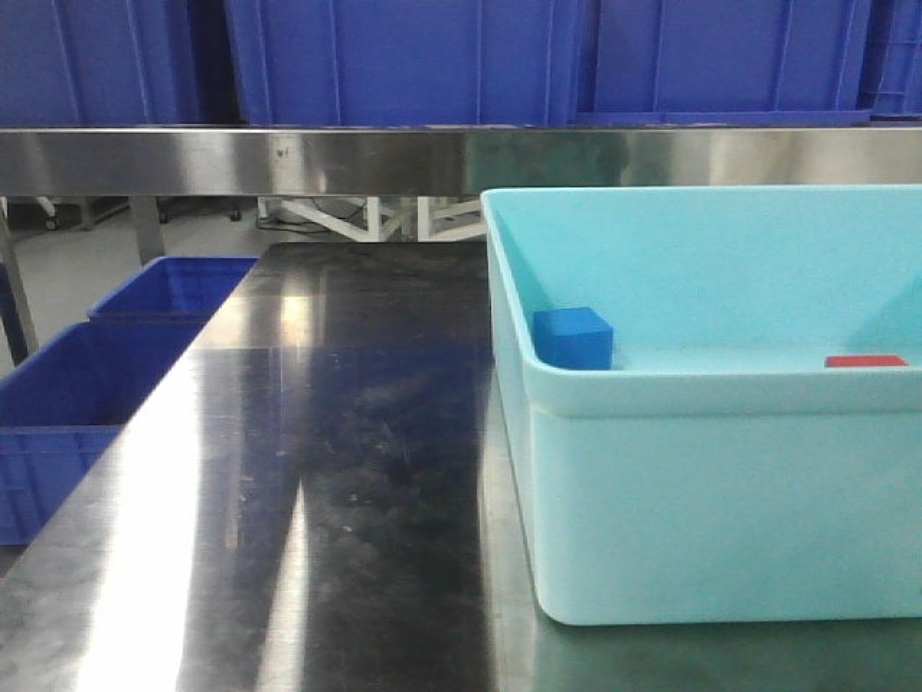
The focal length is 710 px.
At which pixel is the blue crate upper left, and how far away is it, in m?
(64, 62), 0.657 m
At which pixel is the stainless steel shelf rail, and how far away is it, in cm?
(195, 162), 63.3 cm
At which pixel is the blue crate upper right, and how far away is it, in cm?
(637, 62), 78.3 cm
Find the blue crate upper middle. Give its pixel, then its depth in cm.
(296, 64), 68.1 cm
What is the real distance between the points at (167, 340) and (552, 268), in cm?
86.0
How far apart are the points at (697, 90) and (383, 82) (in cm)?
36.1
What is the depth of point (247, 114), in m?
0.705
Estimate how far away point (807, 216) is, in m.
0.420
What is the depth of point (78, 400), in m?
1.072
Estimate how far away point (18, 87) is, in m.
0.667
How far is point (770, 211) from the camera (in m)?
0.419
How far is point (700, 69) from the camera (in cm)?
79.9
